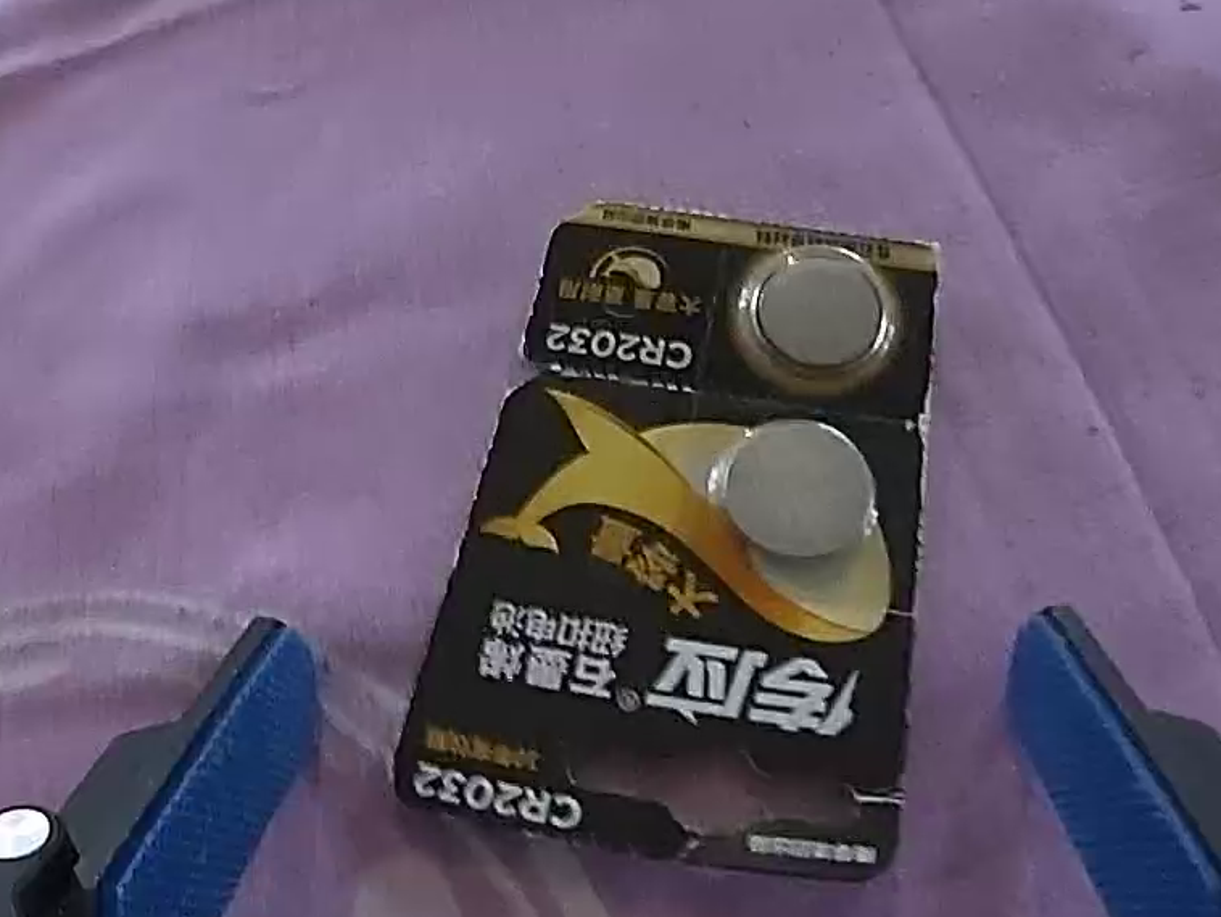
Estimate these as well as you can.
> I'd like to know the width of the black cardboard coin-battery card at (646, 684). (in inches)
approx. 2.2 in
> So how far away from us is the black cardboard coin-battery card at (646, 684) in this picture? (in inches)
approx. 4.5 in
